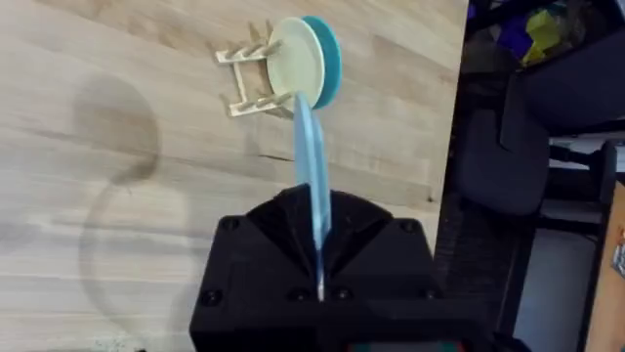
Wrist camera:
In this photo, does the small wooden dish rack at column 248, row 79 lie less than 20 centimetres from the point the shot was taken from?
no

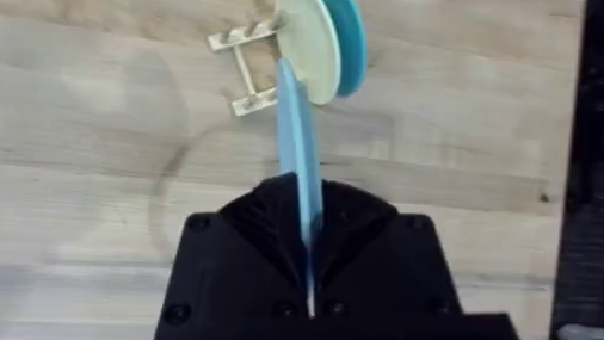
In this photo, does the table at column 61, row 187 lie less than 90 centimetres from the point the shot was taken from?
yes

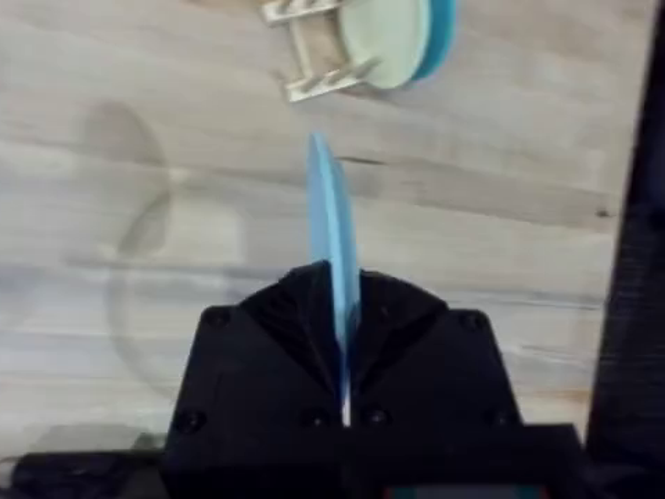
In this photo, does the dish rack at column 322, row 56 lie less than 20 centimetres from the point the shot was taken from?
no

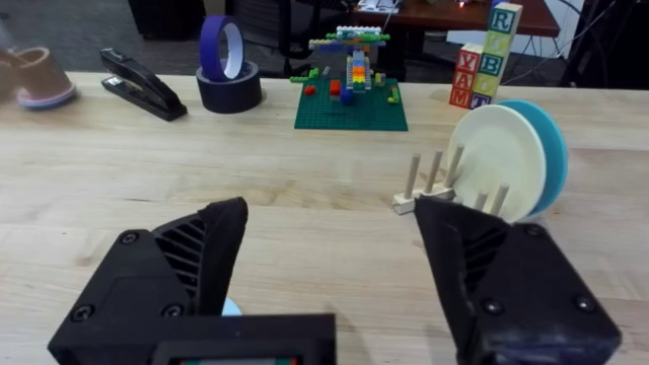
In this photo, does the teal plate at column 544, row 142 lie less than 60 centimetres from the point the shot was taken from?
yes

